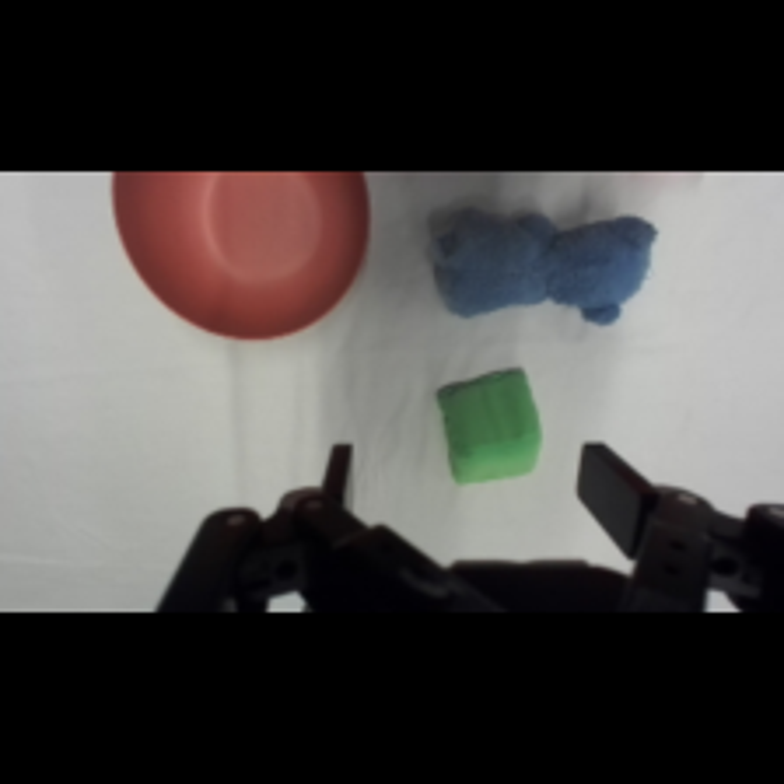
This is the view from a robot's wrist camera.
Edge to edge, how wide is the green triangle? 0.083 metres
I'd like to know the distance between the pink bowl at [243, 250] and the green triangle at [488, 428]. 0.259 metres
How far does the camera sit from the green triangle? 0.370 metres
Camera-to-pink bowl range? 0.356 metres
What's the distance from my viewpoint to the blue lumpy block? 0.313 metres
